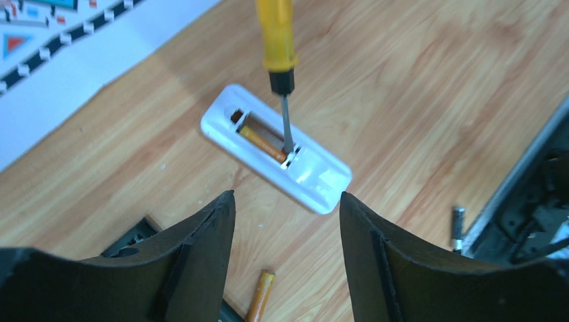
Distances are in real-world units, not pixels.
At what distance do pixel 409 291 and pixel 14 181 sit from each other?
26.2 centimetres

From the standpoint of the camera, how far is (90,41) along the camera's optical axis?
0.221 meters

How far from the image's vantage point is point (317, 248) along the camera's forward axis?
258 millimetres

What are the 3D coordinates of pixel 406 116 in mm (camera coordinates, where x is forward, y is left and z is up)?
(294, -118, 48)

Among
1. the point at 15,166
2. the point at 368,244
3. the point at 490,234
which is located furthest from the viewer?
the point at 490,234

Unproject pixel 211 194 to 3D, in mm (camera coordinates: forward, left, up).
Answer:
(238, 64, -26)

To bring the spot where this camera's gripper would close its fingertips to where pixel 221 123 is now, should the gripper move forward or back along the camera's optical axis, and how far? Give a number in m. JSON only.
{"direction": "forward", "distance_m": 0.076}

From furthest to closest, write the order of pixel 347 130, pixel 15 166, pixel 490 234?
pixel 490 234, pixel 347 130, pixel 15 166

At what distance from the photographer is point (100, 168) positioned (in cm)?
21.8

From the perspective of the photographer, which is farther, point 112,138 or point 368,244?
point 112,138

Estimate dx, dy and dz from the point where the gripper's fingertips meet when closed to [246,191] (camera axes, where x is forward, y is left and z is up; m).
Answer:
(0.096, 0.035, -0.006)

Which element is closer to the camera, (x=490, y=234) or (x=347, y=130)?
(x=347, y=130)

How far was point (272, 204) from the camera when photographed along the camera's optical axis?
251 millimetres

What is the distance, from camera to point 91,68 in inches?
8.61

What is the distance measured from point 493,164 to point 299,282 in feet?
0.819

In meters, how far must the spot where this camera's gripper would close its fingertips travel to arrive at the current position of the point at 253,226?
0.106

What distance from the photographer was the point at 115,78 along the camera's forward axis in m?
0.223

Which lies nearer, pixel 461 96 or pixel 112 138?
pixel 112 138

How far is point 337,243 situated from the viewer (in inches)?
10.37

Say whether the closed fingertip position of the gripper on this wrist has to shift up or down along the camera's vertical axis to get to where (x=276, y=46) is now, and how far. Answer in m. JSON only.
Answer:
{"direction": "up", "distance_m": 0.076}

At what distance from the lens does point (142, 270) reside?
0.055 metres

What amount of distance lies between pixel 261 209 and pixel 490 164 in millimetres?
260

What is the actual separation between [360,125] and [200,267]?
8.80 inches

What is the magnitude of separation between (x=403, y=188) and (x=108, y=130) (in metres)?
0.265

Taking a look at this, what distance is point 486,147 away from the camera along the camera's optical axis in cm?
31.9

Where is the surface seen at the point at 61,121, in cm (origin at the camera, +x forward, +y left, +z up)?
(21.1, 16.8, 3.1)

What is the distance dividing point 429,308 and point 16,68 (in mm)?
287
